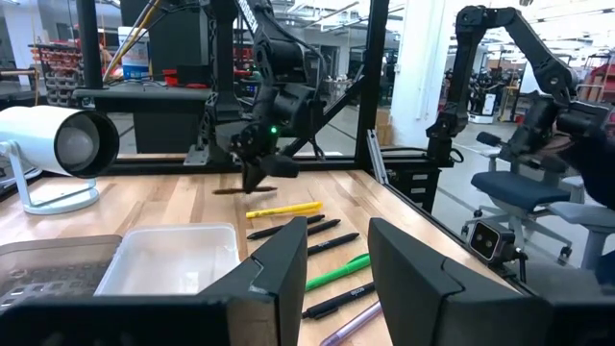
Question: how should u move the fingers to reach the green pen seen at (x=359, y=262) (side, height, depth)
I need it in inches. Round it. Number only. Count left and down and forward as positive.
Answer: -2, 8, 10

Question: Q: lateral offset of the purple pen seen at (x=366, y=316) from the end effector's fingertips. I need it in inches. Round it. Number only. Positive means left.
Answer: -2

Question: How far ahead of the fingertips is the black pen seen at (x=323, y=308), measured along the gripper's pointing direction (inches)? Round it. Number only.
Answer: 7

Question: how far forward must the claw go to be level with the purple pen seen at (x=366, y=316)
I need it in inches. Round it. Number only.
Answer: 7

